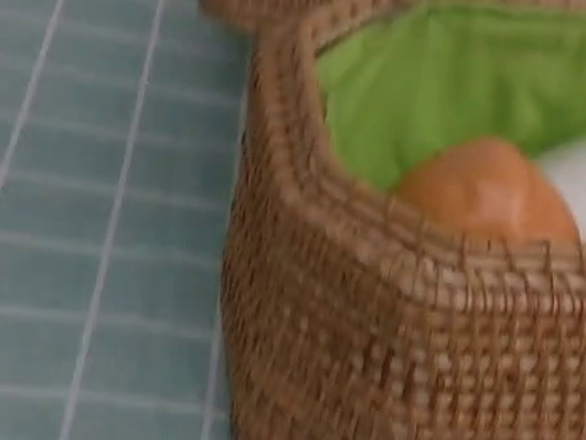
Question: Check: the point at <223, 95> nearer than 1000 mm to camera?
(A) No (B) Yes
Answer: B

Question: What's the distance to the point at <374, 311> from the camera position?
(A) 668 mm (B) 345 mm
Answer: B

Question: Seen from the camera, which is farther off, the point at <225, 9> or the point at <348, 212>?
(A) the point at <225, 9> (B) the point at <348, 212>
Answer: A

Question: Work out how far the point at <488, 33> is from the camera's viewpoint.
(A) 788 mm (B) 1370 mm (C) 261 mm (D) 453 mm
Answer: D

Question: Estimate how far from the lens the point at <411, 12> is.
(A) 438 mm (B) 725 mm
Answer: A

Question: What's the camera depth reading for the point at <124, 431>?
(A) 423 mm (B) 194 mm (C) 920 mm (D) 89 mm
Answer: A

